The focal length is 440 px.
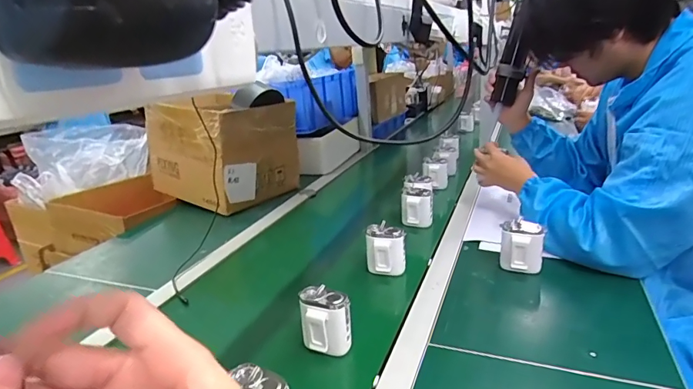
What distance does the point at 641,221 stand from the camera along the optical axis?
67.6cm

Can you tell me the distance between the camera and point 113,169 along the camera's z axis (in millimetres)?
1517

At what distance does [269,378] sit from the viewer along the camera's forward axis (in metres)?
0.46

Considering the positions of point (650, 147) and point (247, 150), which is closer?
point (650, 147)

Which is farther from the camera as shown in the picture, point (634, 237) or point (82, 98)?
point (634, 237)

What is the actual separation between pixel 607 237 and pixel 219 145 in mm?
834

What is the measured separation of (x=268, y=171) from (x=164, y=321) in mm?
1006

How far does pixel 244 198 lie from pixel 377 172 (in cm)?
72.4

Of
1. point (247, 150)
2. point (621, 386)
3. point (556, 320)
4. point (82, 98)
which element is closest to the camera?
point (82, 98)

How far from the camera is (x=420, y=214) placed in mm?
986

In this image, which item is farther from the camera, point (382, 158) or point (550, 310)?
point (382, 158)

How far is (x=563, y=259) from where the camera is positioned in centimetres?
80.5

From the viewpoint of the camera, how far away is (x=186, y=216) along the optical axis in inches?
45.58

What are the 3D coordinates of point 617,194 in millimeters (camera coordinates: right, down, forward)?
(432, 1, 707)

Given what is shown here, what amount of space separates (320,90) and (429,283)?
3.035ft

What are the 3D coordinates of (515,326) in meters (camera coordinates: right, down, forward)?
(0.246, 0.192, 0.647)

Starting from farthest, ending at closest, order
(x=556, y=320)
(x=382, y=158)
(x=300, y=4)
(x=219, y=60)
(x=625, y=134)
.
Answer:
(x=382, y=158) → (x=625, y=134) → (x=556, y=320) → (x=300, y=4) → (x=219, y=60)

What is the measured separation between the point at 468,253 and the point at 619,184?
28.0 centimetres

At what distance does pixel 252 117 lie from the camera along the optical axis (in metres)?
1.12

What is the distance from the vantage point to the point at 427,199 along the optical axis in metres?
0.97

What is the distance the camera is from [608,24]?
0.71m

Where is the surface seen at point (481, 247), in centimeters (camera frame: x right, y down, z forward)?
(26.8, 10.4, 87.9)

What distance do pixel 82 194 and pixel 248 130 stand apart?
0.62 metres
